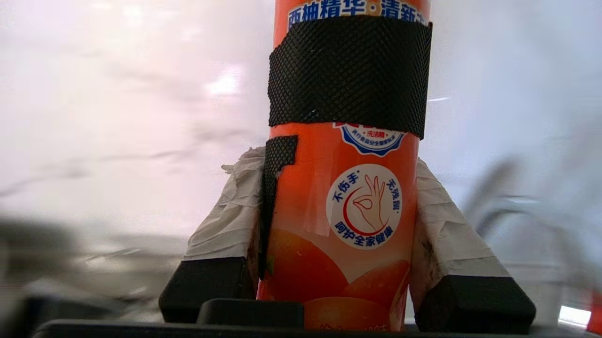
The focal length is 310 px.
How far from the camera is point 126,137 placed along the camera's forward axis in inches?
17.35

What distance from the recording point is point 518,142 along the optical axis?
401mm

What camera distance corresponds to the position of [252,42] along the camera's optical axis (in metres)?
0.39

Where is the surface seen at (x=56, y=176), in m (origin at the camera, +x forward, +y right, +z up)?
(0.464, -0.377, -0.006)

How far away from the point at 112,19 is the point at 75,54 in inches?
2.68

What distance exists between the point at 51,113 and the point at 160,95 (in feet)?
0.51

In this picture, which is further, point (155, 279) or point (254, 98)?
point (155, 279)

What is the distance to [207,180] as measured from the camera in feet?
1.59

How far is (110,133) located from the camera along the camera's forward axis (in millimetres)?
436

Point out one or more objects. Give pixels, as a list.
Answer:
- orange bottle (348,211)

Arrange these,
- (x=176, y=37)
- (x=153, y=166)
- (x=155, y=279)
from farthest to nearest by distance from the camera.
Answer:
1. (x=155, y=279)
2. (x=153, y=166)
3. (x=176, y=37)

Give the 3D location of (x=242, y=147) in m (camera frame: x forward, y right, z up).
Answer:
(0.454, -0.087, 0.038)

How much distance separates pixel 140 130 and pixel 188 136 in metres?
0.07

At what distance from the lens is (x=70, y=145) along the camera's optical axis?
441 mm

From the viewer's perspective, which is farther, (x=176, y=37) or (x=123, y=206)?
(x=123, y=206)

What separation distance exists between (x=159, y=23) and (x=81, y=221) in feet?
1.19

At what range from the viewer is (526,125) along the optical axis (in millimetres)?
388

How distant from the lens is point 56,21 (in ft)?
1.23
